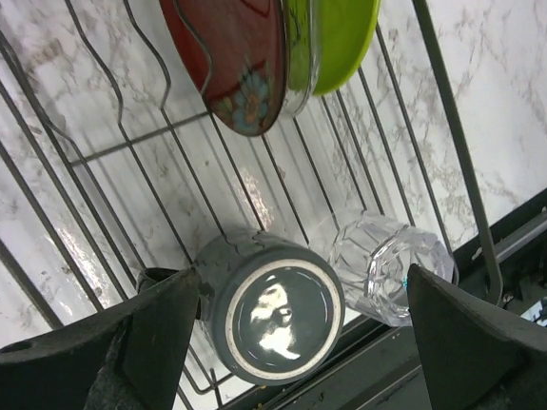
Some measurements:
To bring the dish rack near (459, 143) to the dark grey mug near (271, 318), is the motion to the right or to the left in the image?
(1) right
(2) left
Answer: 2
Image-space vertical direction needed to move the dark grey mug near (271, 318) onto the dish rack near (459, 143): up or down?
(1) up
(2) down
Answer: 1
